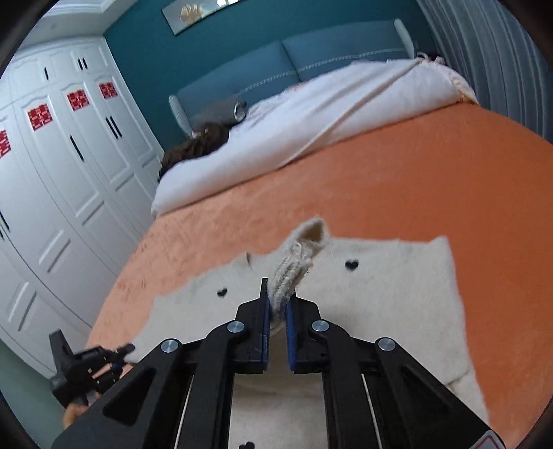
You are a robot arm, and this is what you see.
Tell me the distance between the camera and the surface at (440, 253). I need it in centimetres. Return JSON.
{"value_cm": 22.6}
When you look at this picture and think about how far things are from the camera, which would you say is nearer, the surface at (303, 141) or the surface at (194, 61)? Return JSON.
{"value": "surface at (303, 141)"}
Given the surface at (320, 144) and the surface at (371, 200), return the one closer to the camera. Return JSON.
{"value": "surface at (371, 200)"}
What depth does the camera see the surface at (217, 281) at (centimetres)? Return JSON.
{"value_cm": 38.6}
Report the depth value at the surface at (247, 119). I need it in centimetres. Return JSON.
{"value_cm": 110.9}
